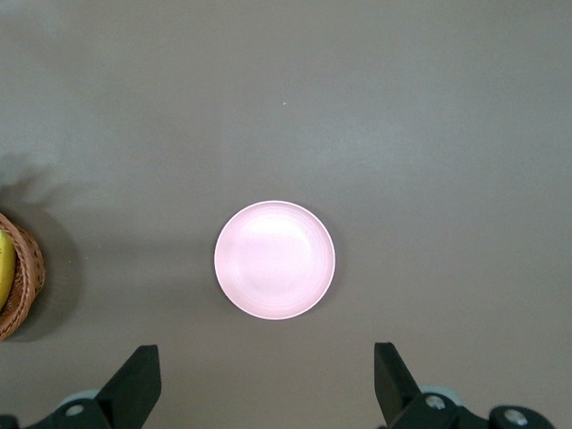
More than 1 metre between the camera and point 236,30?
no
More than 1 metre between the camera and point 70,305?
no
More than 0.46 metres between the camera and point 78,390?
yes
